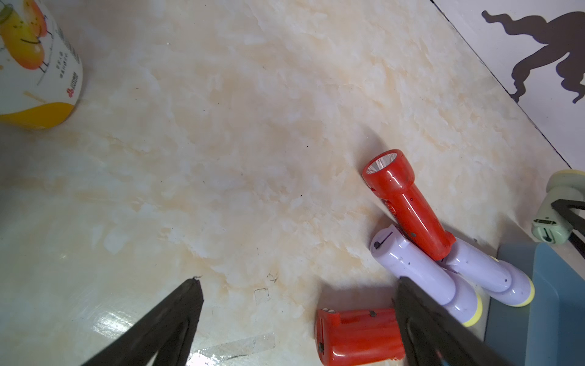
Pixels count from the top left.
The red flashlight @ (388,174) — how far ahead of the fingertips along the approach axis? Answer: 11.6 centimeters
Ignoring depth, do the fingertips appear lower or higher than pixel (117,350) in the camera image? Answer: Higher
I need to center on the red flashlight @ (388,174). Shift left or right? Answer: Right
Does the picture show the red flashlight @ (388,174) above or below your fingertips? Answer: Above
